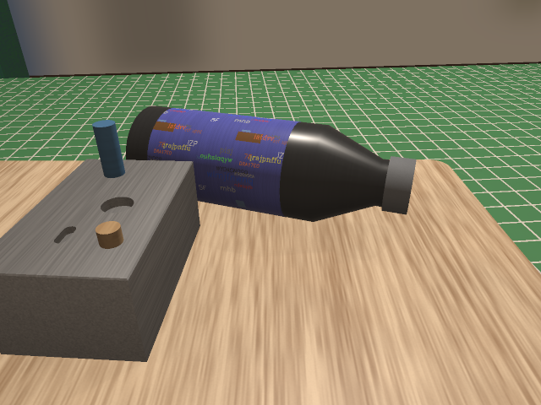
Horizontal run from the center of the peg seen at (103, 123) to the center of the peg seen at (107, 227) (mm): 62 mm
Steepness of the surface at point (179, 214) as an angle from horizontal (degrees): 90 degrees
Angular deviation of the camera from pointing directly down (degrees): 60 degrees
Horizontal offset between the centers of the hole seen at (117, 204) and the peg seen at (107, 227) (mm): 29 mm
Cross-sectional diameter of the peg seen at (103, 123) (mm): 10 mm
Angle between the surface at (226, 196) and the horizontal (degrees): 70 degrees
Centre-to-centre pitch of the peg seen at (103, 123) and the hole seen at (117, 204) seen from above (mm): 33 mm
